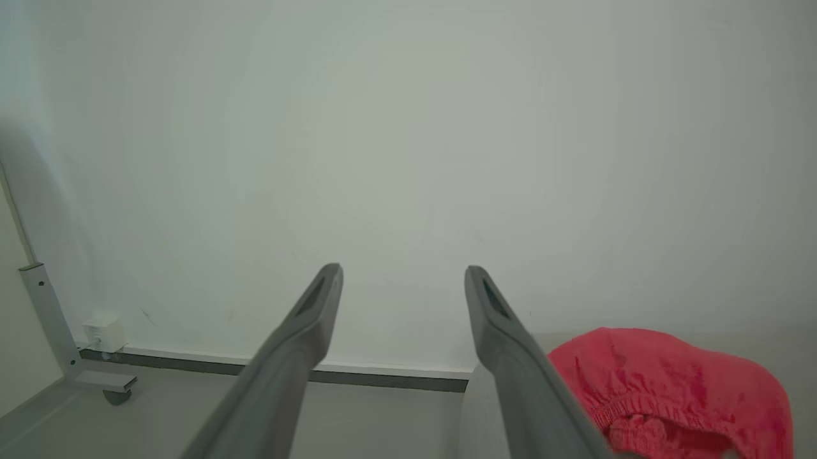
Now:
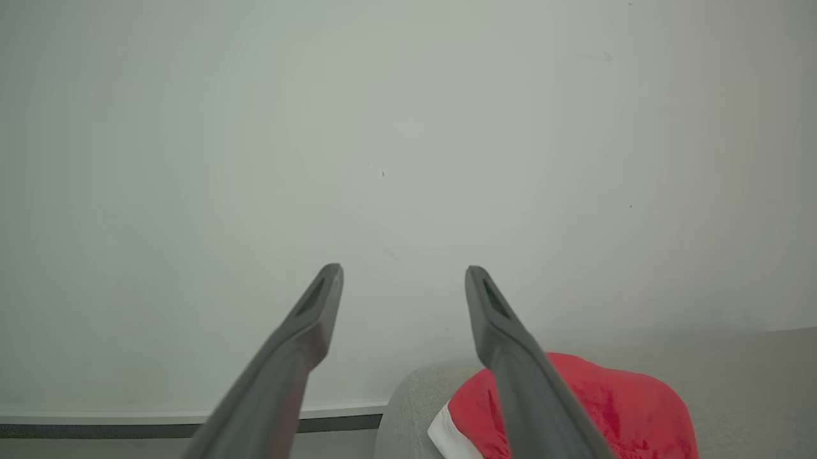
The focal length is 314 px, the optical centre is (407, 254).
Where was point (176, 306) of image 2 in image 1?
[303, 274]
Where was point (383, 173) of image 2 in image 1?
[477, 156]
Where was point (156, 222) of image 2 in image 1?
[288, 206]
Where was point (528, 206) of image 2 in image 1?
[632, 183]
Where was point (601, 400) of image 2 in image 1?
[690, 374]
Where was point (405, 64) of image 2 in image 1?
[501, 47]
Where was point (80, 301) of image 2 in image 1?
[234, 269]
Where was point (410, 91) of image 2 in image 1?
[505, 73]
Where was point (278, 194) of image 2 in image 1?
[383, 180]
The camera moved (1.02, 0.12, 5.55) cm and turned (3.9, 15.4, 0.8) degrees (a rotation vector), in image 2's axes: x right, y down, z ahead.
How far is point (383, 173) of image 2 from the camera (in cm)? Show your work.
In image 1: (477, 156)
Lens distortion: small
With the camera's turn undone = (477, 156) rotated by (-3.9, -15.4, -0.8) degrees = (390, 181)
Parallax in y = 181 − 173 = 8 px, too small to triangulate
Depth by eye ≈ 59.2 cm
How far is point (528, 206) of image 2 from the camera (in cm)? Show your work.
In image 1: (632, 183)
Lens distortion: small
With the camera's turn undone = (632, 183) rotated by (-3.9, -15.4, -0.8) degrees = (520, 211)
Parallax in x = 520 − 528 = -8 px, too small to triangulate
Depth by eye ≈ 64.6 cm
